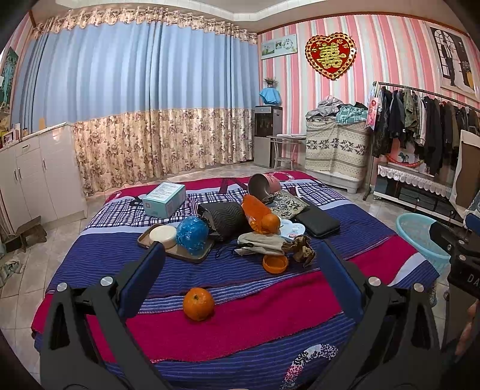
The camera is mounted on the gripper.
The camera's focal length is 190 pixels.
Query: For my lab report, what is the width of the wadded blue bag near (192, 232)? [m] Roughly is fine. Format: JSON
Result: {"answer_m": 0.06}
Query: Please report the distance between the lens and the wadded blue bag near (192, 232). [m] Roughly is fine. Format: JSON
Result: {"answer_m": 0.29}
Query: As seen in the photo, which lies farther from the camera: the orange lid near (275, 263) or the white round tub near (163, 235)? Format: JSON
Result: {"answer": "white round tub"}
